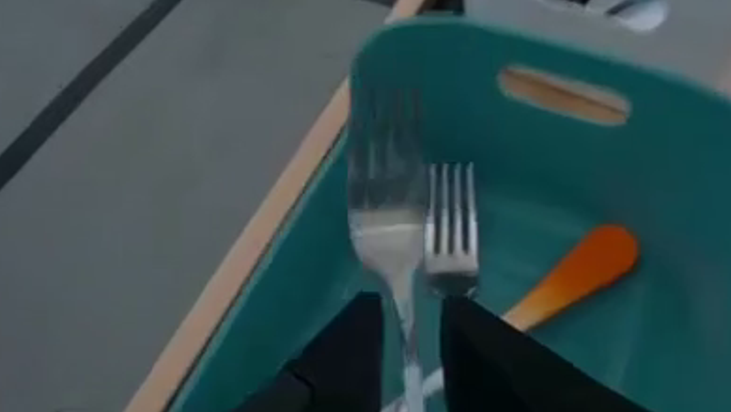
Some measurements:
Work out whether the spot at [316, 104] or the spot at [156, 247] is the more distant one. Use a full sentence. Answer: Measured from the camera, the farther of the spot at [316, 104] and the spot at [156, 247] is the spot at [316, 104].
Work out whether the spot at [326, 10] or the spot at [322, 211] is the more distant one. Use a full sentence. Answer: Measured from the camera, the farther of the spot at [326, 10] and the spot at [322, 211] is the spot at [326, 10].
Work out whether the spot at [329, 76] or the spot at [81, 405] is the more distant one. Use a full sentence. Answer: Measured from the camera, the farther of the spot at [329, 76] and the spot at [81, 405] is the spot at [329, 76].
